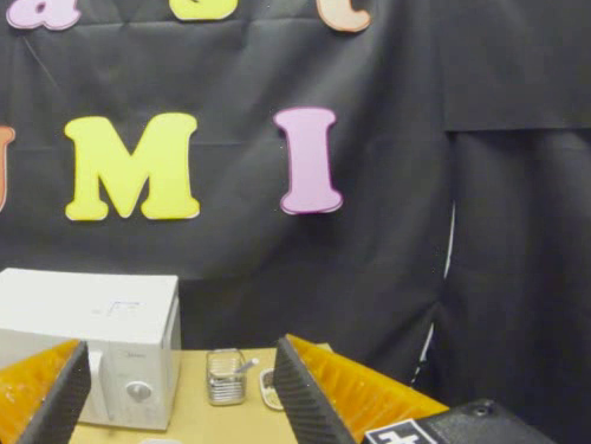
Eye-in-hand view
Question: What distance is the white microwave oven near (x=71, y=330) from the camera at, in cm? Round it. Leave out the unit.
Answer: 49

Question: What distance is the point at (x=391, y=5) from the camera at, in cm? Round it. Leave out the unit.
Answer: 94

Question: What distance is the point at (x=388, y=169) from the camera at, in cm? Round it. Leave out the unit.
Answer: 104

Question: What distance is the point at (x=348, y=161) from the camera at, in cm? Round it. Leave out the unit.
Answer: 101

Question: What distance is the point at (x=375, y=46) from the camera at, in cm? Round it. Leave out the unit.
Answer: 95

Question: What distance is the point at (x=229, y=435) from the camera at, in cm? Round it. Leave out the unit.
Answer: 60

